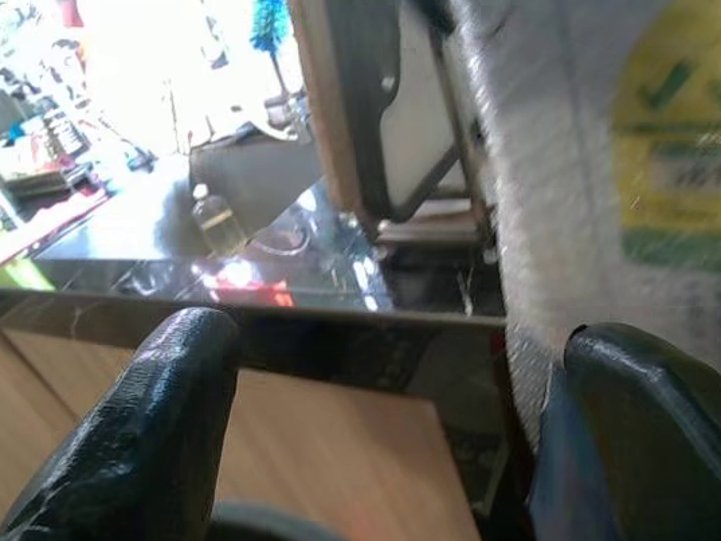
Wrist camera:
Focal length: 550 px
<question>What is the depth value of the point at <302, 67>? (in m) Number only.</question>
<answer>0.378</answer>
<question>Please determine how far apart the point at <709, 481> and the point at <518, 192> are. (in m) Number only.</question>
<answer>0.126</answer>
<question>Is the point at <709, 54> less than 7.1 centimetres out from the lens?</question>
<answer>no</answer>
